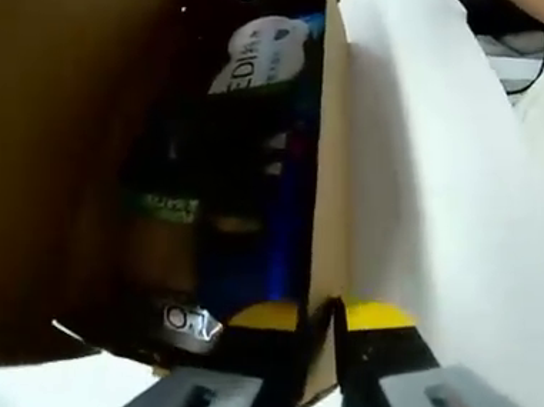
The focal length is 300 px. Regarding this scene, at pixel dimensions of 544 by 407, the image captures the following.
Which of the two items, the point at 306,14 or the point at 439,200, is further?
the point at 306,14

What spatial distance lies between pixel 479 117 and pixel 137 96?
0.27m

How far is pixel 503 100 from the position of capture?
177 mm

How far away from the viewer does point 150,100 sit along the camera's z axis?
0.730 feet

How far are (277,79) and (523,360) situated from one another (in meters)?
0.23

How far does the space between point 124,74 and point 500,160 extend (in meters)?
0.28

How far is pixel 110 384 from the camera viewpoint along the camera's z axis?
0.21m

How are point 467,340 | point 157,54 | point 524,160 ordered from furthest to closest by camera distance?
1. point 157,54
2. point 524,160
3. point 467,340

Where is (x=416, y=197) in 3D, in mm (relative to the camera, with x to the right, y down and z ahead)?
(94, -2, 181)

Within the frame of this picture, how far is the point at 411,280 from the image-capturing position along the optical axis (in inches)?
6.36

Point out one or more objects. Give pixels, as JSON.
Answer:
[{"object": "lid", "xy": [22, 136]}, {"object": "shoe box", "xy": [329, 177]}]

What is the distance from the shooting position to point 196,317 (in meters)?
0.14

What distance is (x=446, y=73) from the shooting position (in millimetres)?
209

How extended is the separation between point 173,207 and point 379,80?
0.645 ft

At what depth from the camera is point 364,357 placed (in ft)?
0.23

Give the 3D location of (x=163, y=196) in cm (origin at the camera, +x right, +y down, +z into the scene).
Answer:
(-6.6, -0.3, 17.5)

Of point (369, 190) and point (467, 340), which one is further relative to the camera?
point (369, 190)

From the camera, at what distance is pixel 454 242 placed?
0.16 meters
